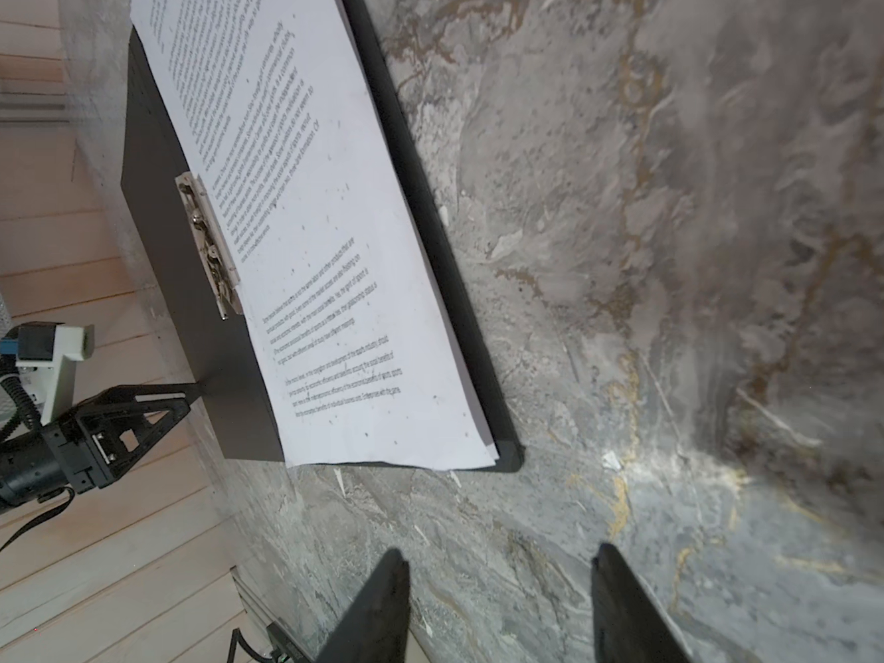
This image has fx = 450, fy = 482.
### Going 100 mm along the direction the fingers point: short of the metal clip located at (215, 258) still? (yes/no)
yes

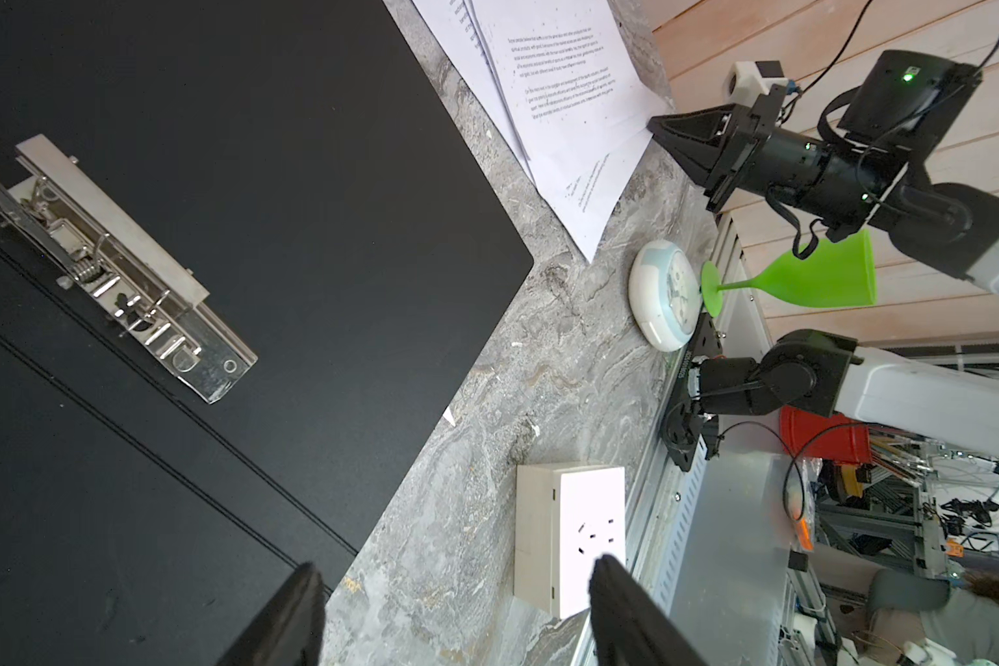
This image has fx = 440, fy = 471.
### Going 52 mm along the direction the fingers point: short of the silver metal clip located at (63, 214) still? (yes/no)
yes

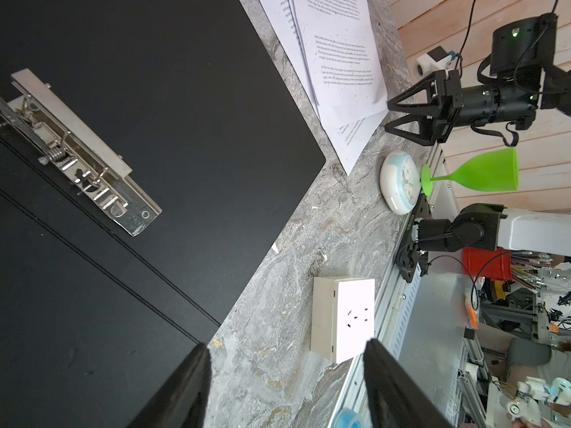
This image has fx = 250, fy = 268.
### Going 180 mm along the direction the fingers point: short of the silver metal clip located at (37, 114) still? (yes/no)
no

